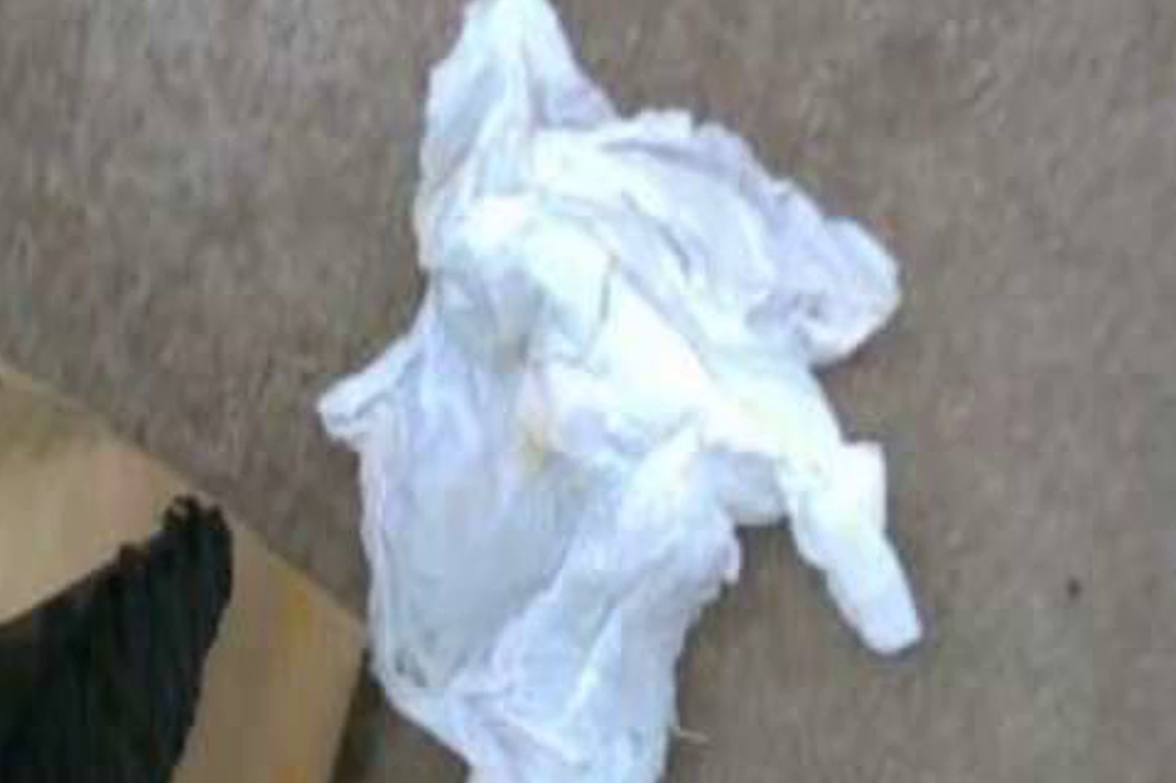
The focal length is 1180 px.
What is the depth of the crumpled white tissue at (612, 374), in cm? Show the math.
Real span: about 10.0 cm
Edges: (363, 538), (849, 218)
Span in pixels = sqrt((849 - 363)^2 + (538 - 218)^2) = 582 px
Depth = focal length * real span / span in pixels = 1180 * 10.0 / 582 = 20.3 cm
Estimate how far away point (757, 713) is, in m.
0.20
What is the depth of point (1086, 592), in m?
0.19
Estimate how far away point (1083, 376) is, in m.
0.19
